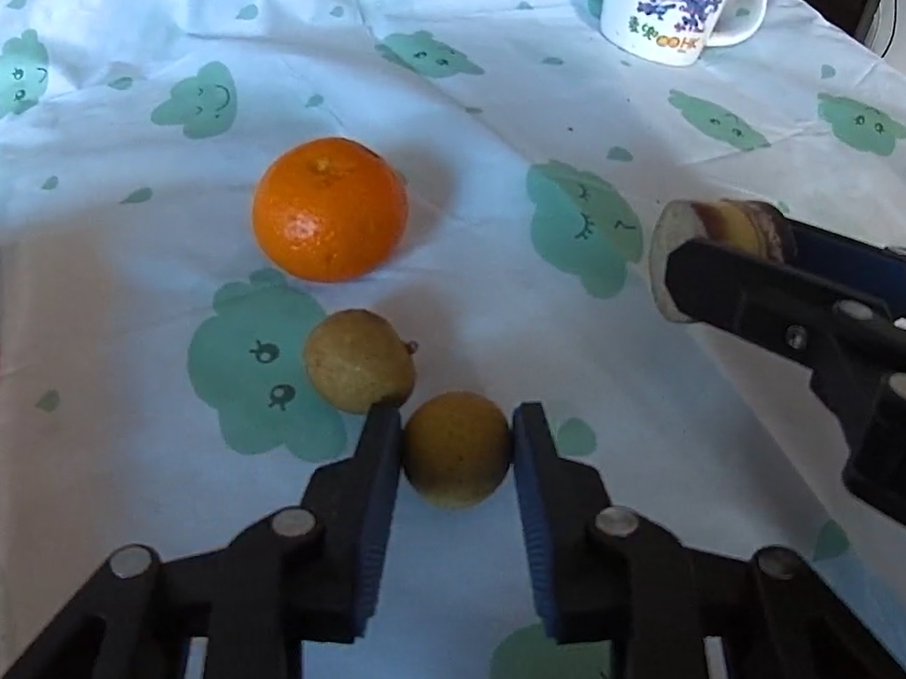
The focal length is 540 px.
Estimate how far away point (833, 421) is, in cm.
14.7
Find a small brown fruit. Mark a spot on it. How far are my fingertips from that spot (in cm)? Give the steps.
Where the fingertips would meet: pixel (454, 425), depth ≈ 13.1 cm
Small brown fruit: pixel (456, 449), depth ≈ 11.0 cm
Forward = object depth - fingertip depth = 11.0 - 13.1 = -2.1 cm
Right of the fingertips ≈ 0.0 cm
Down from the fingertips ≈ 0.0 cm
Distance = sqrt(forward^2 + right^2 + down^2) = sqrt((-2.1)^2 + 0.0^2 + 0.0^2) = 2.1 cm
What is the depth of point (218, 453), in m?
0.125
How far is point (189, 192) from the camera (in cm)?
18.8
